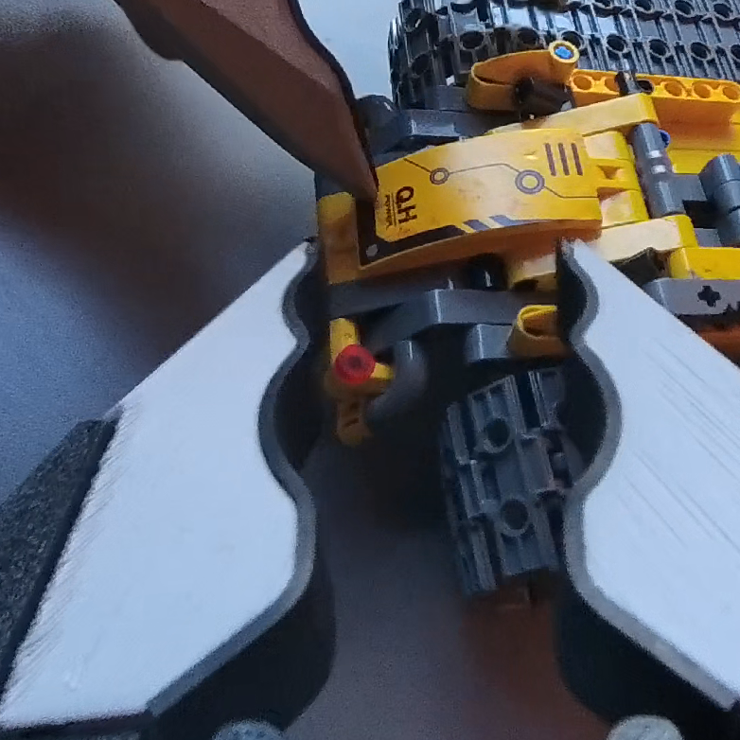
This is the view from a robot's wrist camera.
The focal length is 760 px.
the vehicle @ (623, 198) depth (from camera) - 0.15 m
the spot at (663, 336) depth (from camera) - 0.10 m
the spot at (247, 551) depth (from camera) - 0.08 m
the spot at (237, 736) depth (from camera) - 0.06 m
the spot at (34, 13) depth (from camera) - 0.23 m
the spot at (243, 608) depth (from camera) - 0.07 m
